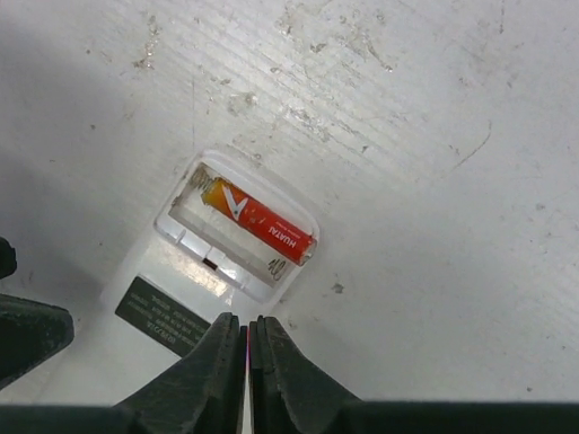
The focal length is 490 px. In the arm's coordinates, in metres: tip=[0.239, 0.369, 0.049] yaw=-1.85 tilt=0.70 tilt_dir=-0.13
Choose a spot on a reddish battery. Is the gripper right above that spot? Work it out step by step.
Reddish battery: pixel (257, 219)
Going straight down, the gripper lands at: (255, 303)
Offset right in the picture ~ 0.001 m
Offset up in the picture ~ 0.029 m
Picture right, in the arm's axes = (cos(yaw), sin(yaw)) = (cos(-1.85), sin(-1.85)) = (-0.276, -0.961)
Picture up, in the arm's axes = (-sin(yaw), cos(yaw)) = (0.961, -0.276)
Move = offset right * picture right + offset up * picture up = 0.001 * (-0.276, -0.961) + 0.029 * (0.961, -0.276) = (0.028, -0.009) m
Goal = tip + move = (0.239, 0.369) + (0.028, -0.009) = (0.267, 0.360) m
Length of the move = sqrt(0.028**2 + (-0.009)**2) = 0.029 m
Lined up (within 0.02 m)? 0.029 >= 0.02, so no
